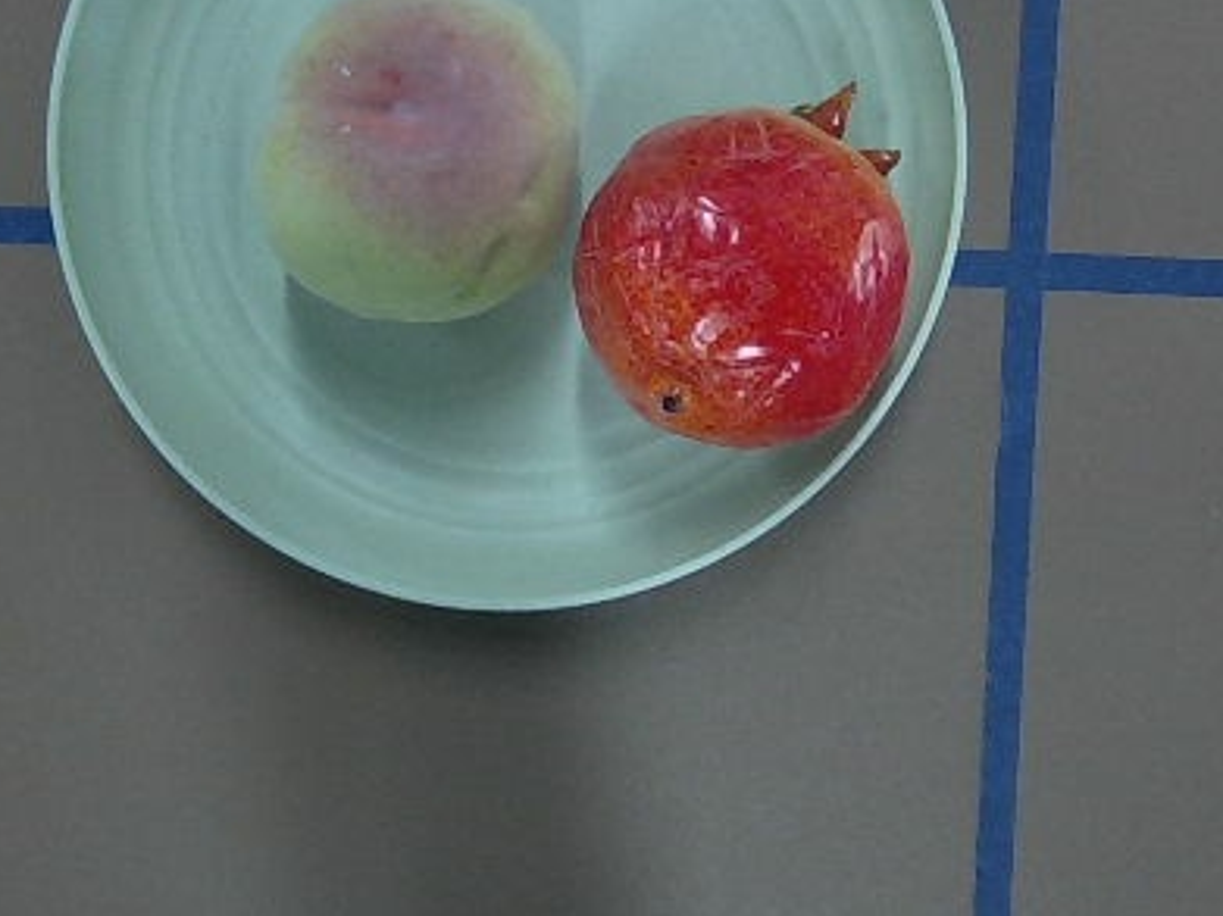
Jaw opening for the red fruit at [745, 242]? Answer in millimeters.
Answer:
Best guess: 73 millimeters.
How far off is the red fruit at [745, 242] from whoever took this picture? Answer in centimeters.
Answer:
That's 30.3 centimeters.
